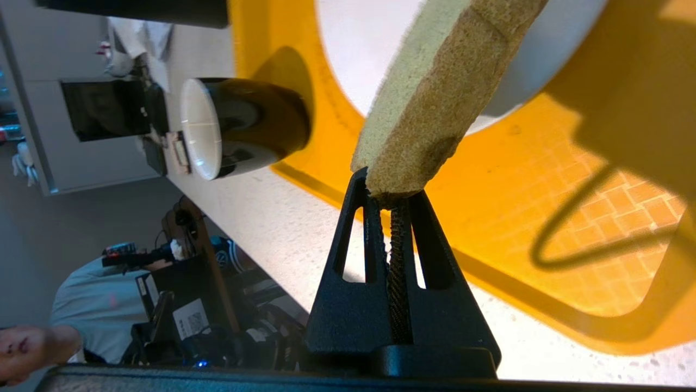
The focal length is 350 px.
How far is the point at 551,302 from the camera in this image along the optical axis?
197mm

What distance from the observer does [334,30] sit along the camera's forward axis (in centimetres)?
26.0

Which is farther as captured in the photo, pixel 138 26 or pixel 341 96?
pixel 138 26

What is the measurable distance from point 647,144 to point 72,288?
186.6cm

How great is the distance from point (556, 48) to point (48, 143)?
6.457 feet

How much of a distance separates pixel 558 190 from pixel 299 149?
23.7 centimetres

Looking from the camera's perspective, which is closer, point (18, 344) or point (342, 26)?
point (342, 26)

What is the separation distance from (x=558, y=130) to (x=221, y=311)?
967 mm

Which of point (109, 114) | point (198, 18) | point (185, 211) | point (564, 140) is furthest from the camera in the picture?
point (185, 211)

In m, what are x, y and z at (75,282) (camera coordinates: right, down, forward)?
(-1.144, 0.361, 1.459)

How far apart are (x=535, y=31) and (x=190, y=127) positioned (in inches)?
11.43

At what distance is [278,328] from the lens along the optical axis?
2.130ft

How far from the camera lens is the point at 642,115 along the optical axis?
15.2cm

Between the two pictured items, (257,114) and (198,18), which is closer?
(257,114)

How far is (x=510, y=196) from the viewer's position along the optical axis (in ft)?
0.673

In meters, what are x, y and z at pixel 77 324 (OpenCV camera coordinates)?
(-1.098, 0.517, 1.409)

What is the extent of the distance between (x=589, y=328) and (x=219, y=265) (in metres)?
1.009

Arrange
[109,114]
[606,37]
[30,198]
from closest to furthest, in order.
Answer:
1. [606,37]
2. [109,114]
3. [30,198]

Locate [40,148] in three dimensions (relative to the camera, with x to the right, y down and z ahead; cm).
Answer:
(-134.0, -20.4, 151.6)

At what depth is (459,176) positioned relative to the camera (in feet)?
0.744

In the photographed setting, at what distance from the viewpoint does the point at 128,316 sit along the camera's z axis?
148.0cm

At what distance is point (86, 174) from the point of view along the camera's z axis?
1644mm

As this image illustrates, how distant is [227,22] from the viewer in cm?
41.1
